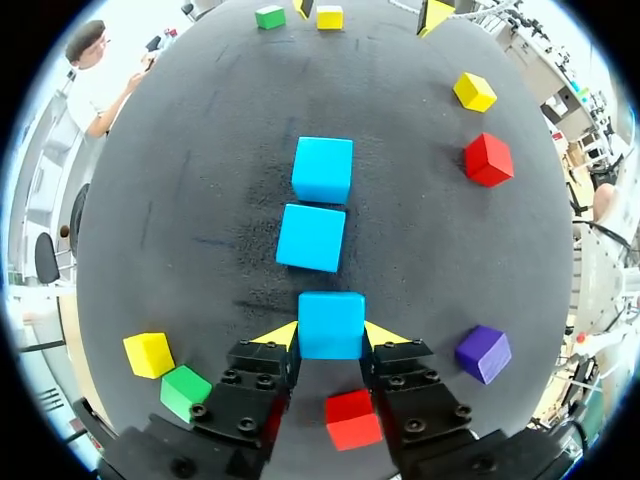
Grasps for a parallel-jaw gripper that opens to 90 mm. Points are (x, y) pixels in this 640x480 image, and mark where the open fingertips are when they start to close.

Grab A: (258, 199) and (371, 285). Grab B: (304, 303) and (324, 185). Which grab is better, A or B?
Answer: A

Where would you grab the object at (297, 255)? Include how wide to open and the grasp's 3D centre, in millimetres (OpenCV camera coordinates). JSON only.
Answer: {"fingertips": [[269, 235], [357, 249]], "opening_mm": 53, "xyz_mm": [-10, -2, 122]}

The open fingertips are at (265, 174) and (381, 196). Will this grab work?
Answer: Yes

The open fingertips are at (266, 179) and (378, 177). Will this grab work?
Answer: Yes

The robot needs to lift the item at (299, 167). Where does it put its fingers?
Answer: [[281, 177], [364, 180]]

